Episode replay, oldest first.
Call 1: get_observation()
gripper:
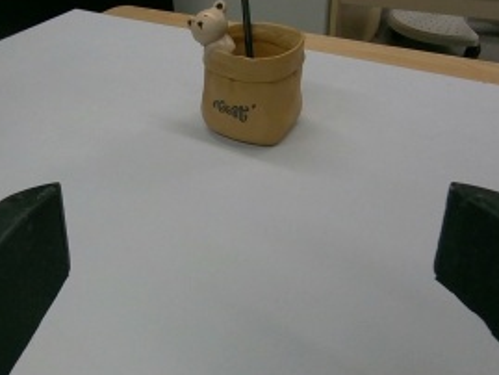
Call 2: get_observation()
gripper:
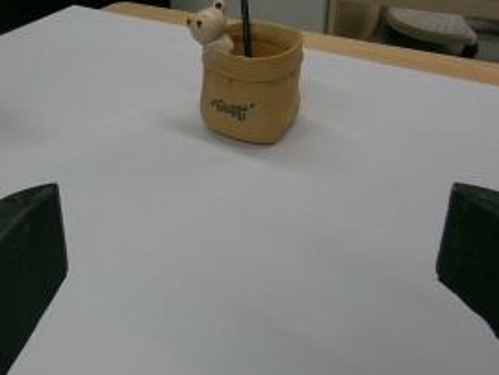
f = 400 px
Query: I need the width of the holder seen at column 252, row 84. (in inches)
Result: 2.9 in.
